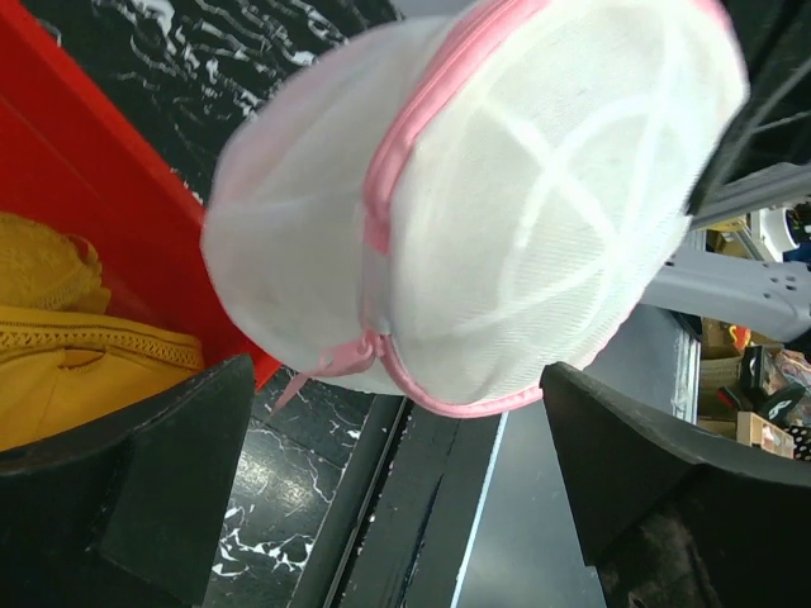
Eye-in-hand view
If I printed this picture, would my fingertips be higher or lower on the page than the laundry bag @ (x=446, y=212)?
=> lower
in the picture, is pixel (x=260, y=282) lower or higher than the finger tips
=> higher
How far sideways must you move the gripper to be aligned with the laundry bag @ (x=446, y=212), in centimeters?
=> right: 1.2 centimeters
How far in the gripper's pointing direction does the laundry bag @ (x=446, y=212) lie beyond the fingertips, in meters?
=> 0.024 meters
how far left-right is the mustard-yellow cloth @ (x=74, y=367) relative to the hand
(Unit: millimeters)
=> left: 193 millimeters
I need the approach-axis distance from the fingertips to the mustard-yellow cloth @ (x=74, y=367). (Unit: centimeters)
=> 7.5 centimeters
